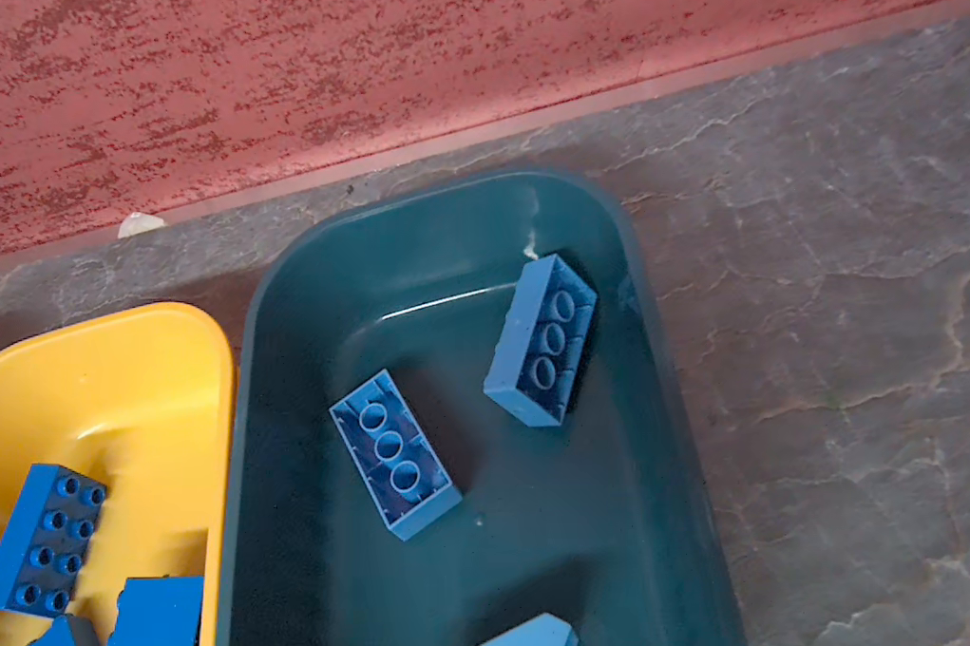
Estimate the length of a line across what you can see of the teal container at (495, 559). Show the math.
Actual size ≈ 16.3 cm
Opposite edges: (222, 578), (719, 545)
Size in the image = √((719 − 222)² + (578 − 545)²) = 498 px
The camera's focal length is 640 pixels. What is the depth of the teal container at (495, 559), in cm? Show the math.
Distance from the camera = focal length × actual size ÷ size in the image = 640 × 16.3 ÷ 498 = 20.9 cm
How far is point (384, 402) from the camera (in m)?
0.297
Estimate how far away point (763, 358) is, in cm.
27.5
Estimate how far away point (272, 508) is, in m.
0.253
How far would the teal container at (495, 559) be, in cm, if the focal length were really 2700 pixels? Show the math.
Distance from the camera = focal length × actual size ÷ size in the image = 2700 × 16.3 ÷ 498 = 88.4 cm
